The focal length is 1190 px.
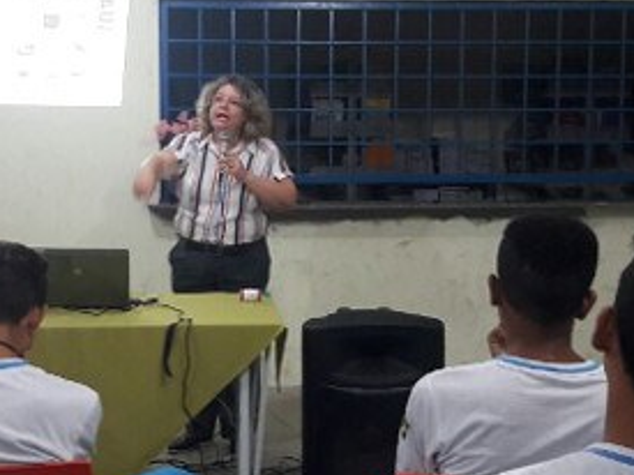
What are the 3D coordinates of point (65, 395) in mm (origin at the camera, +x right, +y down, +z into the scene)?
(-494, 310, 2314)

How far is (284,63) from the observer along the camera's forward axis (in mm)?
5852

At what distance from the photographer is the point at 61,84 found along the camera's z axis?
18.5 ft

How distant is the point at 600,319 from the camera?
155 cm

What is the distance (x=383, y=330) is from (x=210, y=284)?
1.04 metres

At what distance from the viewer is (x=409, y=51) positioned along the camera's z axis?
590 centimetres

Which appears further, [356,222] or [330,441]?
[356,222]

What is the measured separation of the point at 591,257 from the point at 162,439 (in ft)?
5.77

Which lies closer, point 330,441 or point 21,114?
point 330,441

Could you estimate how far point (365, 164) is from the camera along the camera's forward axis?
19.4ft

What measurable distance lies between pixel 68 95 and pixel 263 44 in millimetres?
976

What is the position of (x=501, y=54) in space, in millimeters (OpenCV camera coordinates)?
(916, -912, 5960)

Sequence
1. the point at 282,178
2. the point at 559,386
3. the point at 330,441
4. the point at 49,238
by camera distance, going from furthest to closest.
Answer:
the point at 49,238 → the point at 282,178 → the point at 330,441 → the point at 559,386

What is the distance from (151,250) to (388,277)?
1183mm

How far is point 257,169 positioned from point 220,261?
0.40 metres

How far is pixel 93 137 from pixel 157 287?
79cm

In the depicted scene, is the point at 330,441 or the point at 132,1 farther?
the point at 132,1

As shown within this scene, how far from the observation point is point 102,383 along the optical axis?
11.9 feet

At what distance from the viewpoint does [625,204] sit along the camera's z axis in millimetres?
5950

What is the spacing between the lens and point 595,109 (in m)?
6.01

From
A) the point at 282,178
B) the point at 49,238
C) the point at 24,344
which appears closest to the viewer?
the point at 24,344

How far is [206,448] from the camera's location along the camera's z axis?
4.76 meters

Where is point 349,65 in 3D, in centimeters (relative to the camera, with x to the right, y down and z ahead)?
(16, -85, 587)
